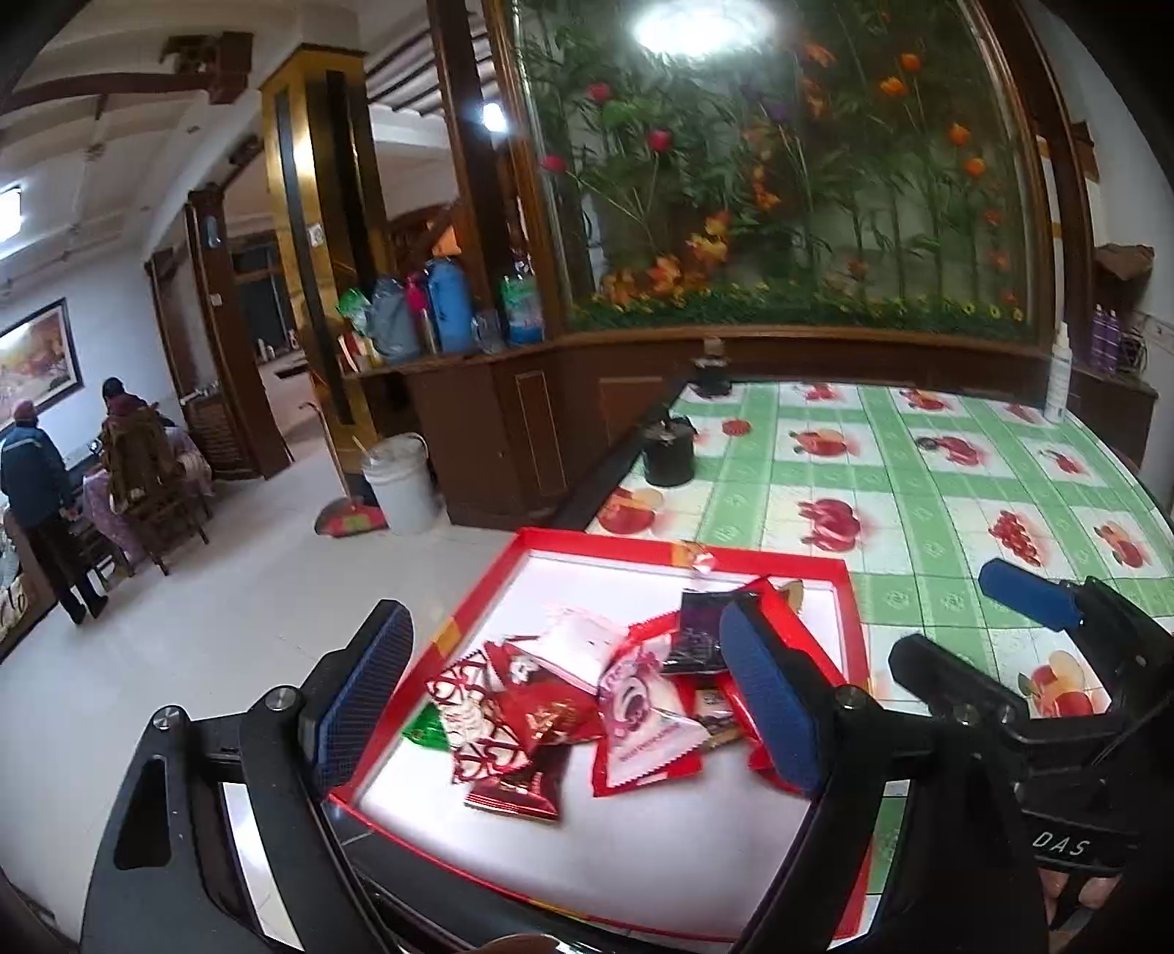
Input: How long does the white bucket near (397, 465) measure from end to end? I need it in centimeters. Answer in JSON.
Output: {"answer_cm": 45.4}
Input: Depth of the glossy red wrapper near (544, 710) from the viewer? I need it in centimeters. Answer in JSON.
Output: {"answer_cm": 20.7}
